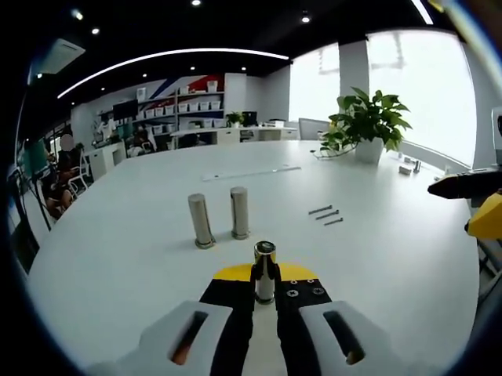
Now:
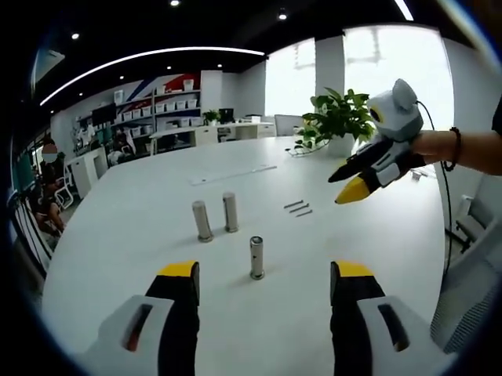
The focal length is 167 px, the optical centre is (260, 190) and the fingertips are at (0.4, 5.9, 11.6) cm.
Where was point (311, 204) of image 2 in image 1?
[340, 211]
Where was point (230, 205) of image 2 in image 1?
[239, 204]
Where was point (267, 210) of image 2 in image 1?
[289, 215]
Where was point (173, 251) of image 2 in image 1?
[170, 254]
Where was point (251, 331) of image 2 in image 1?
out of view
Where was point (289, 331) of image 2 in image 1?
out of view
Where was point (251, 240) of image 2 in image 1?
[257, 245]
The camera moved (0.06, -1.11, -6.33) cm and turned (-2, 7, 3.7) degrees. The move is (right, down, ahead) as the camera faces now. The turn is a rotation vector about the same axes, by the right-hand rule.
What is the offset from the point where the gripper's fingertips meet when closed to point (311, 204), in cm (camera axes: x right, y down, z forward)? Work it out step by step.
Match in image 1: (340, 211)
Lens distortion: small
Corrected for the turn = (340, 211) rotated by (2, -7, -3.7) degrees = (317, 200)
Parallax in x = 317 - 311 = 6 px, too small to triangulate
Depth: about 35.4 cm
Right of the camera: about 11.0 cm
Down from the camera: about 3.0 cm
Offset = (right, down, depth) - fingertips = (11.0, 3.0, 35.4) - (0.4, 5.9, 11.6) = (10.6, -2.9, 23.8) cm
Between the fingers? no
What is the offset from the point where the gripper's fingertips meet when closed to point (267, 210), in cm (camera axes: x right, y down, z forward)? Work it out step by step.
Match in image 1: (289, 215)
Lens distortion: small
Corrected for the turn = (289, 215) rotated by (2, -7, -3.7) degrees = (270, 208)
Parallax in x = 270 - 267 = 3 px, too small to triangulate
Depth: about 33.2 cm
Right of the camera = (x - centre x) * depth / focal length = (267 - 260) * 33.2 / 167 = 1.4 cm
Down from the camera = (y - centre y) * depth / focal length = (210 - 190) * 33.2 / 167 = 4.0 cm
Offset = (right, down, depth) - fingertips = (1.4, 4.0, 33.2) - (0.4, 5.9, 11.6) = (1.0, -1.9, 21.6) cm
Between the fingers? no
